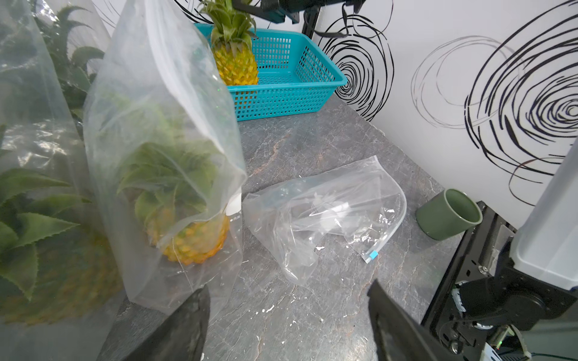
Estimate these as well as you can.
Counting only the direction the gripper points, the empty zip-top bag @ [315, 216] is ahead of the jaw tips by 0.265 meters.
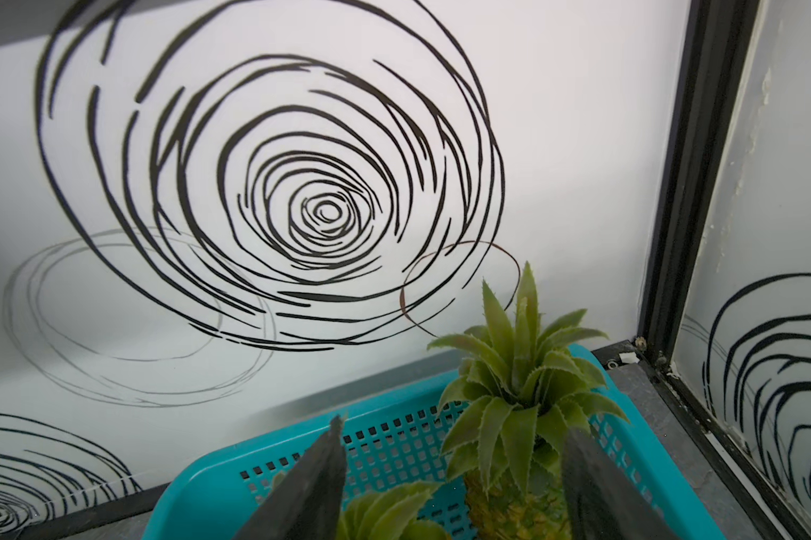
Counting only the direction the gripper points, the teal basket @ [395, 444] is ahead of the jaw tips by 0.142 meters.
